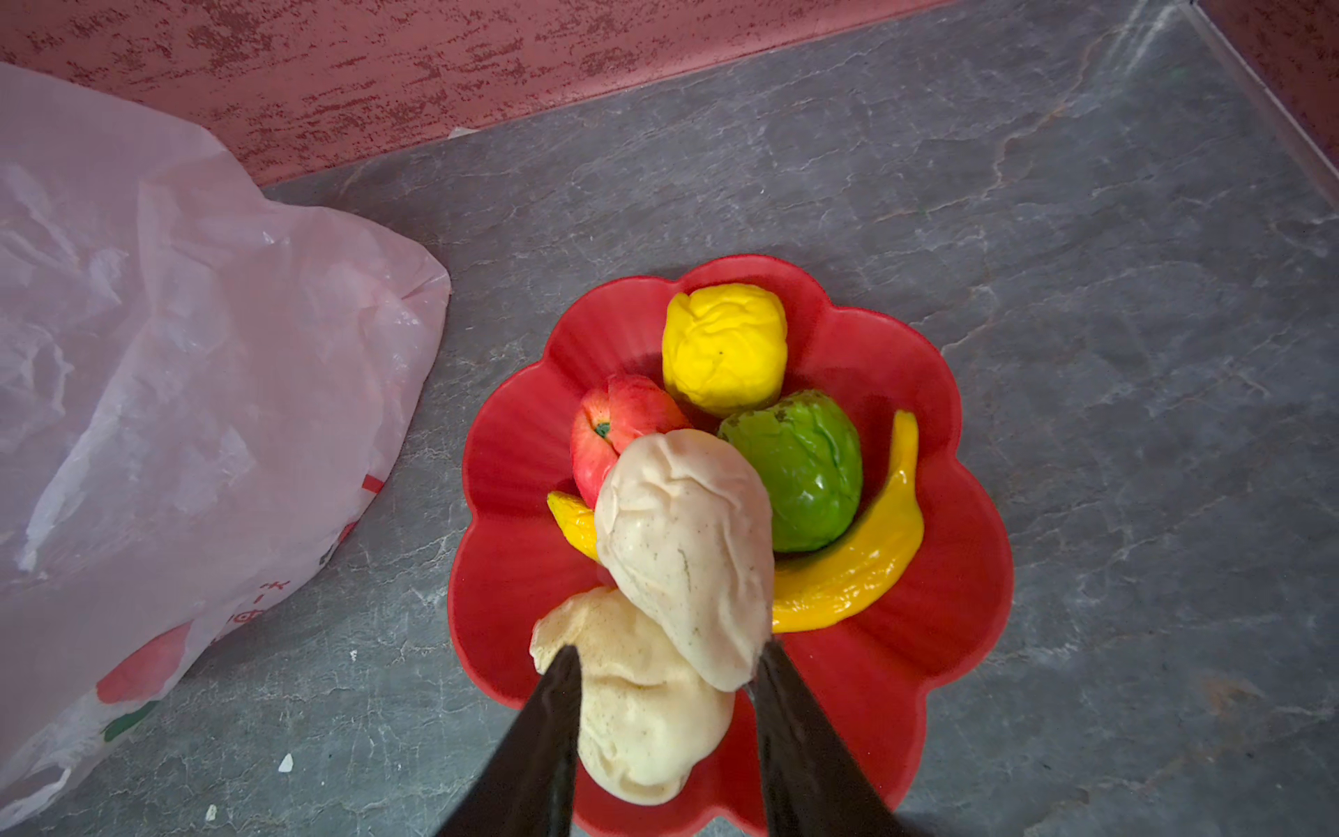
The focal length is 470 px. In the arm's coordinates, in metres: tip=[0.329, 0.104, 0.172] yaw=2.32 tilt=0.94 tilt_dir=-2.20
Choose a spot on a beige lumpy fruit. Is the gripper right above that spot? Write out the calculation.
Beige lumpy fruit: pixel (653, 713)
Going straight down, the gripper lands at: (710, 665)
Error right in the picture ≈ -0.024 m
Error up in the picture ≈ -0.015 m
Picture right, in the arm's axes = (cos(yaw), sin(yaw)) = (cos(2.32), sin(2.32)) = (-0.681, 0.732)
Picture up, in the arm's axes = (-sin(yaw), cos(yaw)) = (-0.732, -0.681)
Move = error right × picture right + error up × picture up = -0.024 × (-0.681, 0.732) + (-0.015) × (-0.732, -0.681) = (0.027, -0.007) m
Target = tip + move = (0.329, 0.104) + (0.027, -0.007) = (0.356, 0.097) m
Length of the move = √(0.027² + (-0.007)²) = 0.028 m
Lined up (within 0.02 m)? 0.028 ≥ 0.02, so no
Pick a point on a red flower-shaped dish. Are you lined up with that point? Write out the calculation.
Red flower-shaped dish: pixel (872, 664)
Going straight down, the gripper lands at: (710, 665)
Error right in the picture ≈ 0.057 m
Error up in the picture ≈ -0.001 m
Picture right, in the arm's axes = (cos(yaw), sin(yaw)) = (cos(2.32), sin(2.32)) = (-0.681, 0.732)
Picture up, in the arm's axes = (-sin(yaw), cos(yaw)) = (-0.732, -0.681)
Move = error right × picture right + error up × picture up = 0.057 × (-0.681, 0.732) + (-0.001) × (-0.732, -0.681) = (-0.038, 0.042) m
Target = tip + move = (0.329, 0.104) + (-0.038, 0.042) = (0.291, 0.146) m
Length of the move = √((-0.038)² + 0.042²) = 0.057 m
Lined up (within 0.02 m)? 0.057 ≥ 0.02, so no
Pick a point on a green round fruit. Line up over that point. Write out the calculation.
Green round fruit: pixel (797, 440)
Going straight down, the gripper lands at: (710, 665)
Error right in the picture ≈ 0.038 m
Error up in the picture ≈ 0.078 m
Picture right, in the arm's axes = (cos(yaw), sin(yaw)) = (cos(2.32), sin(2.32)) = (-0.681, 0.732)
Picture up, in the arm's axes = (-sin(yaw), cos(yaw)) = (-0.732, -0.681)
Move = error right × picture right + error up × picture up = 0.038 × (-0.681, 0.732) + 0.078 × (-0.732, -0.681) = (-0.083, -0.025) m
Target = tip + move = (0.329, 0.104) + (-0.083, -0.025) = (0.246, 0.079) m
Length of the move = √((-0.083)² + (-0.025)²) = 0.087 m
Lined up to begin with (within 0.02 m)? 0.087 ≥ 0.02, so no
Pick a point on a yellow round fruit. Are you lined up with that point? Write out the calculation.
Yellow round fruit: pixel (722, 347)
Going straight down, the gripper lands at: (710, 665)
Error right in the picture ≈ 0.010 m
Error up in the picture ≈ 0.123 m
Picture right, in the arm's axes = (cos(yaw), sin(yaw)) = (cos(2.32), sin(2.32)) = (-0.681, 0.732)
Picture up, in the arm's axes = (-sin(yaw), cos(yaw)) = (-0.732, -0.681)
Move = error right × picture right + error up × picture up = 0.010 × (-0.681, 0.732) + 0.123 × (-0.732, -0.681) = (-0.097, -0.076) m
Target = tip + move = (0.329, 0.104) + (-0.097, -0.076) = (0.232, 0.028) m
Length of the move = √((-0.097)² + (-0.076)²) = 0.123 m
Lined up (within 0.02 m)? 0.123 ≥ 0.02, so no
